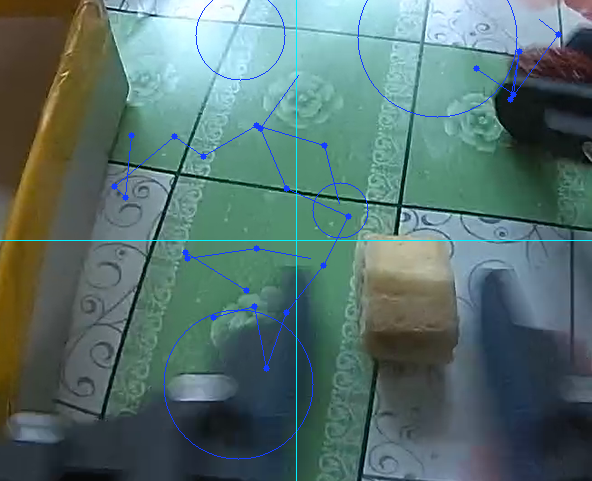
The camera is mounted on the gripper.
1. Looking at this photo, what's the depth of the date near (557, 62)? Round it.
14 cm
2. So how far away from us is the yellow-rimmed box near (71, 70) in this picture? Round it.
11 cm
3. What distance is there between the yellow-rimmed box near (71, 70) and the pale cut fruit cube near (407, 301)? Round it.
9 cm
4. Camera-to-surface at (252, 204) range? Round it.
14 cm
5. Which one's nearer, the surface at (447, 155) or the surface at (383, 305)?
The surface at (383, 305)
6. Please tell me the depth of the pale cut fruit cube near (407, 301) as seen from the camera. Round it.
11 cm
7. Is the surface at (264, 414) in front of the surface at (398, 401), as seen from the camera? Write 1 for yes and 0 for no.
1
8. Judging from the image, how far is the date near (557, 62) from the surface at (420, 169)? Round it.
5 cm
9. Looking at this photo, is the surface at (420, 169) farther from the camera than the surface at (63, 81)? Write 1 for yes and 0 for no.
1
